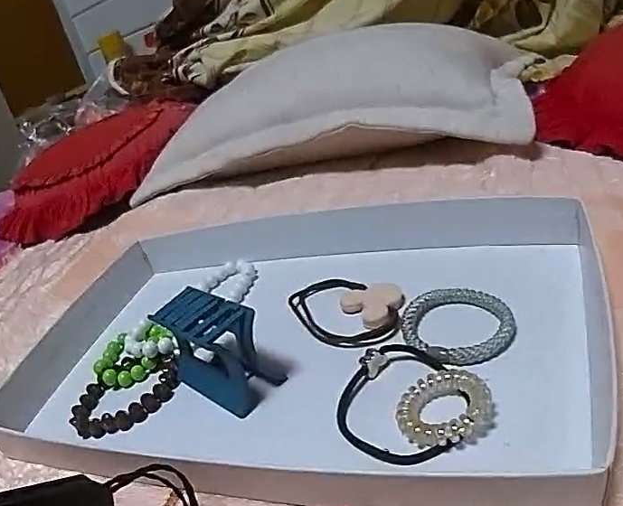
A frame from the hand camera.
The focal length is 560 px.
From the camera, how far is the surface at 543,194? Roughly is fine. 38 cm.
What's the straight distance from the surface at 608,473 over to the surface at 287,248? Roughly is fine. 28 cm.
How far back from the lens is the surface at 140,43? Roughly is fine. 133 cm.
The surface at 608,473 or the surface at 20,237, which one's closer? The surface at 608,473.
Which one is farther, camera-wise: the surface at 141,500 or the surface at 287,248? The surface at 287,248.
